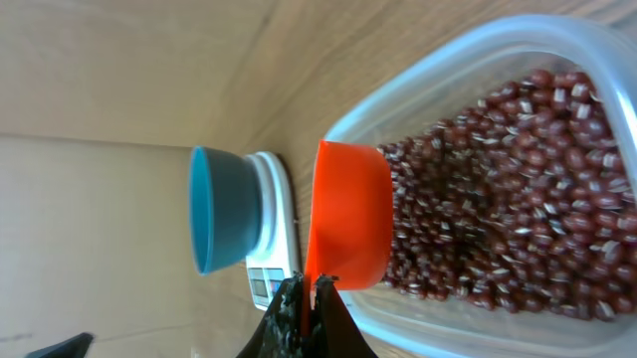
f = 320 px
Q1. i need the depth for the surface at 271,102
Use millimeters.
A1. 484 mm

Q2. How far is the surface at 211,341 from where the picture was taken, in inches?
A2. 32.8 in

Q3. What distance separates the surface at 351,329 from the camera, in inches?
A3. 2.5 in

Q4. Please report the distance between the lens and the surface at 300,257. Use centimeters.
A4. 39.4 cm

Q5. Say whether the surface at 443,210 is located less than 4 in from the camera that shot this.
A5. No

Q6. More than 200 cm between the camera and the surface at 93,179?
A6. No

